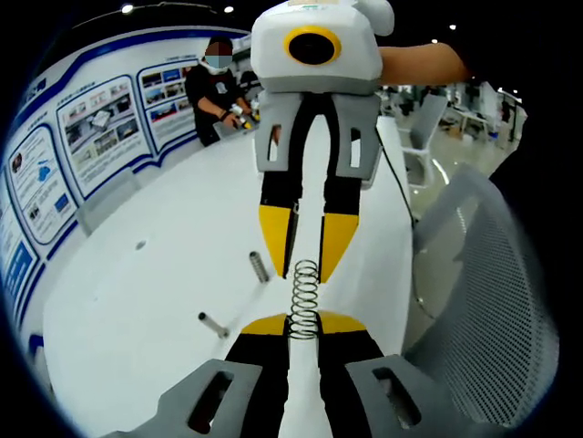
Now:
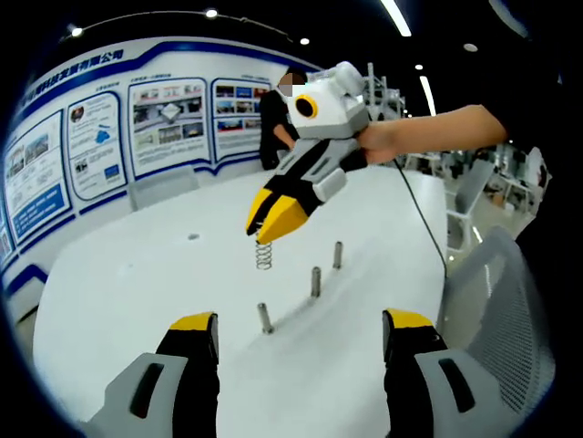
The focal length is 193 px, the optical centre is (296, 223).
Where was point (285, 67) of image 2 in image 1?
[208, 40]
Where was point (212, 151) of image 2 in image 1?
[151, 144]
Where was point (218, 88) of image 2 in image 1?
[144, 79]
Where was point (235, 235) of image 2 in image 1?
[178, 230]
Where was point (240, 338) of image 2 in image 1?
[202, 348]
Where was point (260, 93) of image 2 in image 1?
[188, 71]
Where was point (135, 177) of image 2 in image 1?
[84, 198]
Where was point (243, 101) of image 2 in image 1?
[172, 84]
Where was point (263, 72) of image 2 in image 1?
[189, 50]
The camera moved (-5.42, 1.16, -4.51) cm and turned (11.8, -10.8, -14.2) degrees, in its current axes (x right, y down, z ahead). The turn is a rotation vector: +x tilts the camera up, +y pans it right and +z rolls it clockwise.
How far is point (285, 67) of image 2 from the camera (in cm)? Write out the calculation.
In image 1: (208, 40)
Lens distortion: too large to triangulate
Depth by eye ≈ 235.2 cm
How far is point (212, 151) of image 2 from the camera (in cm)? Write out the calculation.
In image 1: (151, 144)
Lens distortion: too large to triangulate
Depth by eye ≈ 206.8 cm
